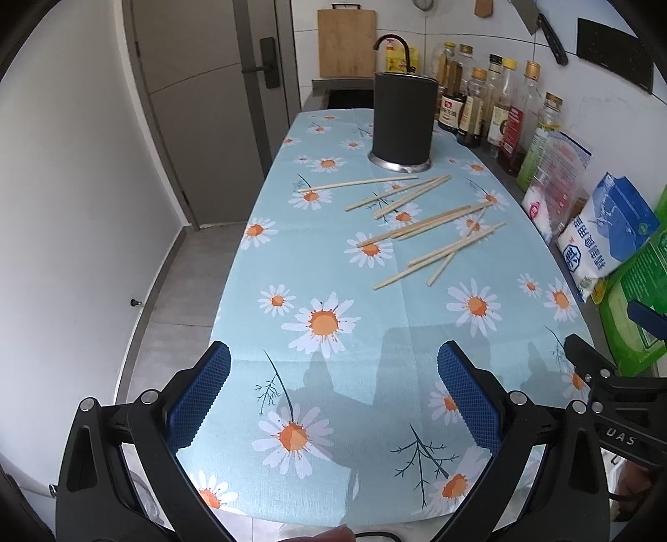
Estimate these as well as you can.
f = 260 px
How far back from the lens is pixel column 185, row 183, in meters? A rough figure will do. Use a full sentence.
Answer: The camera sees pixel column 185, row 183 at a depth of 1.39 m.
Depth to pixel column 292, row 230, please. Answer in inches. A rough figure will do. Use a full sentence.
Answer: The distance from the camera to pixel column 292, row 230 is 12 in.
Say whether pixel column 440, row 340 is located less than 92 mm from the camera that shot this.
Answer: Nope
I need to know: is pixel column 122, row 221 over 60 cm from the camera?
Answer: Yep
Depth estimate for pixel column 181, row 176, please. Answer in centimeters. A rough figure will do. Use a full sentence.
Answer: In camera coordinates, pixel column 181, row 176 has a depth of 134 cm.
